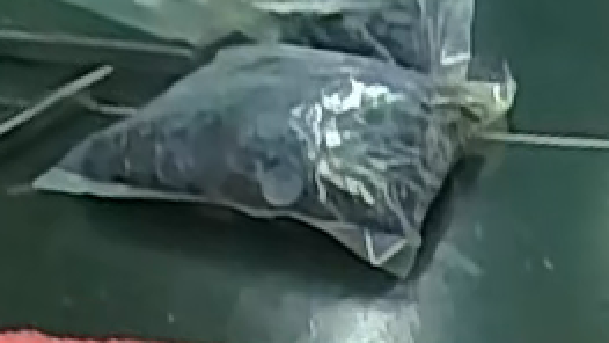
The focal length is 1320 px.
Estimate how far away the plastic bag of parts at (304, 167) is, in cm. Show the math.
Edge pixels: (34, 178), (412, 269)
Physical size ≈ 11.1 cm
Size in the image = √((412 - 34)² + (269 - 178)²) = 389 px
Depth = focal length × physical size / size in the image = 1320 × 11.1 / 389 = 37.7 cm
